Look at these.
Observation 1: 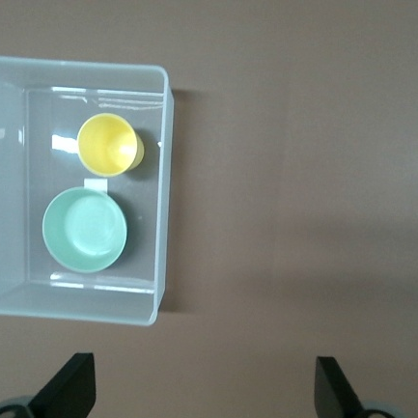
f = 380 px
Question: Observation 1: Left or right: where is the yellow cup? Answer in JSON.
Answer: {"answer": "left"}

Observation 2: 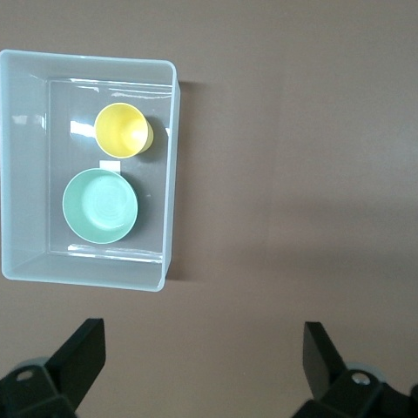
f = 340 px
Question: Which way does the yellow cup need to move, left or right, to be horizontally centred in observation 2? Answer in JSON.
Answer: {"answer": "right"}

